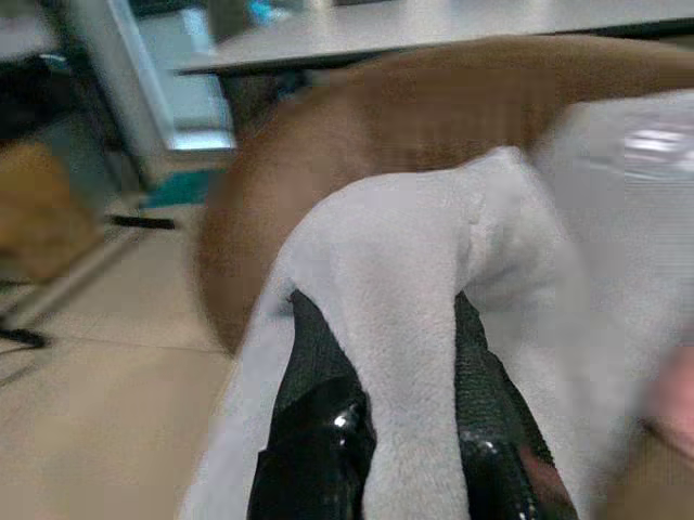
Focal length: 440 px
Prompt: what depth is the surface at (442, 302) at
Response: The surface at (442, 302) sits about 2.5 inches away.

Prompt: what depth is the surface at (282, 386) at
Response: The surface at (282, 386) sits about 2.5 inches away.

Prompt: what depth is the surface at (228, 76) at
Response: The surface at (228, 76) sits about 35.2 inches away.

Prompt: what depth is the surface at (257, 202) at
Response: The surface at (257, 202) sits about 22.4 inches away.

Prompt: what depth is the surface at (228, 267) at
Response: The surface at (228, 267) sits about 21.6 inches away.

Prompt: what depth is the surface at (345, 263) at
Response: The surface at (345, 263) sits about 2.7 inches away.

